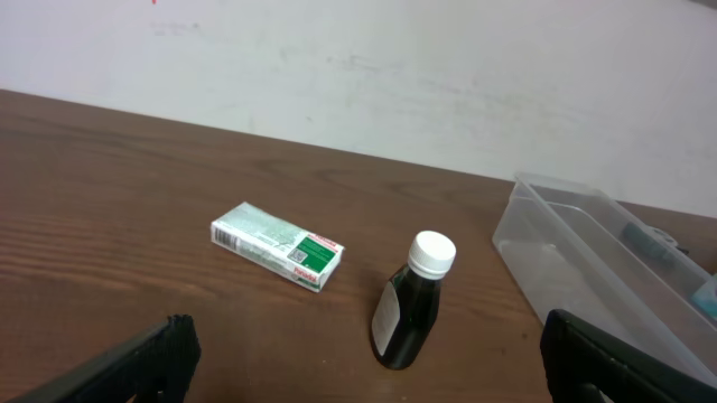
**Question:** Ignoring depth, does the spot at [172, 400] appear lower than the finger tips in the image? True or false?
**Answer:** true

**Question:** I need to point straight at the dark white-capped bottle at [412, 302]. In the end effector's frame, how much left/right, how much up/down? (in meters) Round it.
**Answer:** 0.04m to the right / 0.11m down

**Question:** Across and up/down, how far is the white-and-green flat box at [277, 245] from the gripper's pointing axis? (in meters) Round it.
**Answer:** 0.08m to the left / 0.11m down

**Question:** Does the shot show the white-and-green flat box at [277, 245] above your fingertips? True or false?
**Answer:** true

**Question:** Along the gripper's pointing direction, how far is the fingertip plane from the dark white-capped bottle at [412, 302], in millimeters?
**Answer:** about 130mm

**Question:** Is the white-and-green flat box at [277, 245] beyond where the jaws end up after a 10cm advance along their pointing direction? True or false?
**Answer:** true

